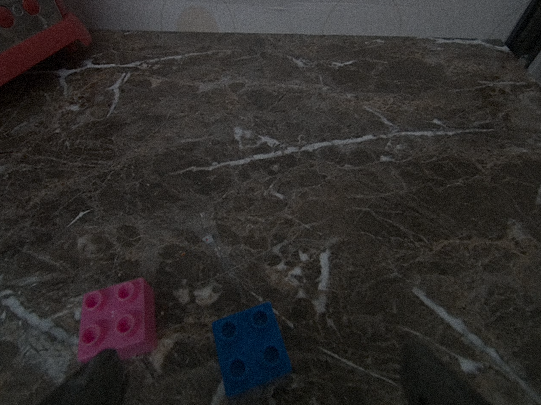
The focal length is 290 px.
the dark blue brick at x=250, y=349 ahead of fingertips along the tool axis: 1.2 inches
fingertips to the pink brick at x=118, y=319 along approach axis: 1.5 inches
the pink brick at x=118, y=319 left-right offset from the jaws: 2.8 inches left
